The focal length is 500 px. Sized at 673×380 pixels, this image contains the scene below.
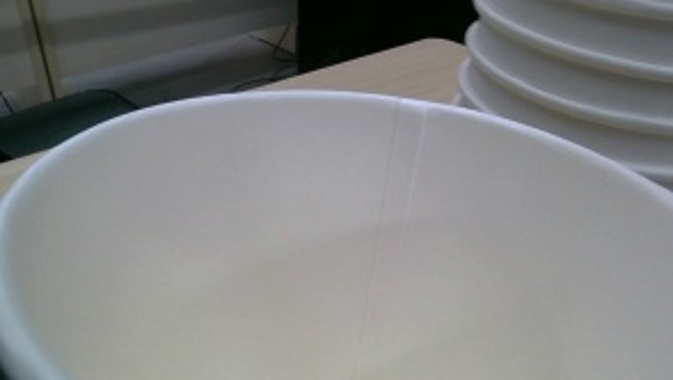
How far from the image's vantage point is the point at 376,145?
0.105 meters

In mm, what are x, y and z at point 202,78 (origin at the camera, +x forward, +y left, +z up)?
(1794, 501, 415)

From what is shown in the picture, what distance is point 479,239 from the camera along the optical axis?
104mm

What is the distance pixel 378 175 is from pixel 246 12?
182.3 centimetres

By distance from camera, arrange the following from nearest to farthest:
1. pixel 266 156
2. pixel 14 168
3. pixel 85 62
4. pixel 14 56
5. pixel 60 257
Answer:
pixel 60 257, pixel 266 156, pixel 14 168, pixel 14 56, pixel 85 62

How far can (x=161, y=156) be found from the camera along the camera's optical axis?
8.6 centimetres

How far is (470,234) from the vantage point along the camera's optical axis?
0.345 ft

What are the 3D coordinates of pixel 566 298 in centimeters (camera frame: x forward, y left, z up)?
(9.3, -4.0, -1.9)

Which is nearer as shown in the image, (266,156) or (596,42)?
(266,156)

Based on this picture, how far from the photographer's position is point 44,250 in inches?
2.56

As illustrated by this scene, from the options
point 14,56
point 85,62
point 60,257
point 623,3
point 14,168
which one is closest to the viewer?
point 60,257

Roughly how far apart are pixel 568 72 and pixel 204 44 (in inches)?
69.26

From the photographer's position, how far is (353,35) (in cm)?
144.1

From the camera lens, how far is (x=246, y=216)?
0.099 metres

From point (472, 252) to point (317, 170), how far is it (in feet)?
0.117

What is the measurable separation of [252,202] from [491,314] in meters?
0.052

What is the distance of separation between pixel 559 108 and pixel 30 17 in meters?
1.498

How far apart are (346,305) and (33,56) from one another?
1520 millimetres

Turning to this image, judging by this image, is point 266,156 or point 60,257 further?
point 266,156

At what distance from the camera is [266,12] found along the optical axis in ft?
6.052

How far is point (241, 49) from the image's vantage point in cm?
187.6

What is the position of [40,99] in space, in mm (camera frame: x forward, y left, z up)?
(1372, 881, 267)

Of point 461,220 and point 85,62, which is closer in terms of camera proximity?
point 461,220
